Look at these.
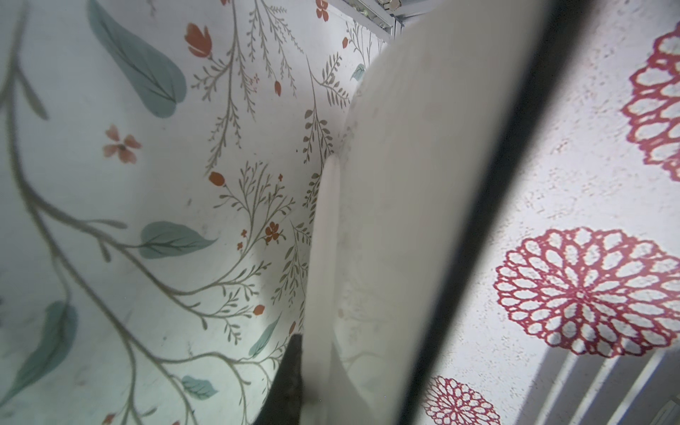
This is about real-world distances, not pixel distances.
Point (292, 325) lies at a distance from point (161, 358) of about 4.0 inches.
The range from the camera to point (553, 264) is 14.4 inches.
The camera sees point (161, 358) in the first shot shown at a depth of 4.1 inches.
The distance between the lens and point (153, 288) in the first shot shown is 3.8 inches.
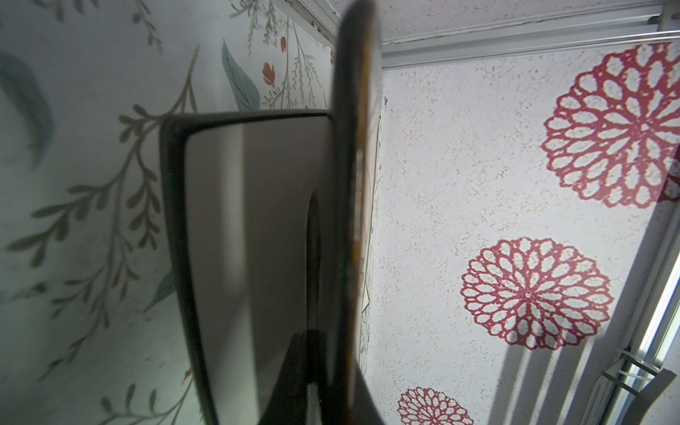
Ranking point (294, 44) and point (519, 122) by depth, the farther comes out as point (519, 122).
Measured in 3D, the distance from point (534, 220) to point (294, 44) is 18.5 inches.
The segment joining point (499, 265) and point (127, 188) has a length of 21.6 inches.
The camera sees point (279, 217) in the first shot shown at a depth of 6.2 inches.
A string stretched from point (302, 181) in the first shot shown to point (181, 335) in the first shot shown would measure 4.3 inches.
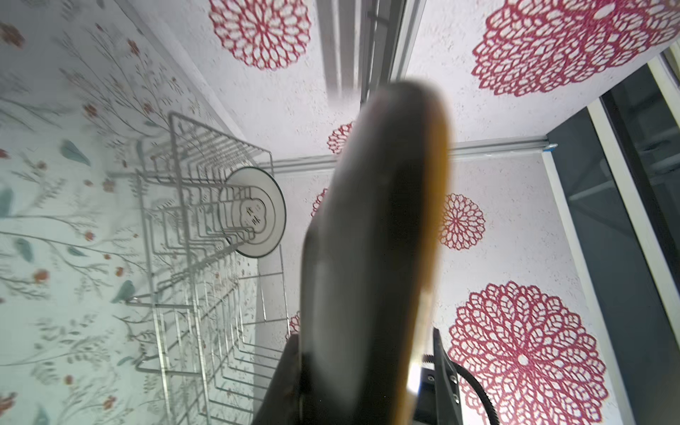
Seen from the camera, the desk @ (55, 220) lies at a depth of 9.3 inches.
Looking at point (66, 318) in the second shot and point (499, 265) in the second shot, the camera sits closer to point (66, 318) in the second shot.
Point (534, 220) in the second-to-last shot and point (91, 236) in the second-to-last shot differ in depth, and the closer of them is point (91, 236) in the second-to-last shot.
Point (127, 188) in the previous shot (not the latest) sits 3.2 inches from the camera.
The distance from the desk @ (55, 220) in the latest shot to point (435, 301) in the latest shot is 32.0 inches.
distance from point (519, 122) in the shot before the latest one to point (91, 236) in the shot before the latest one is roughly 20.5 inches
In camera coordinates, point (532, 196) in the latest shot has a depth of 29.1 inches.
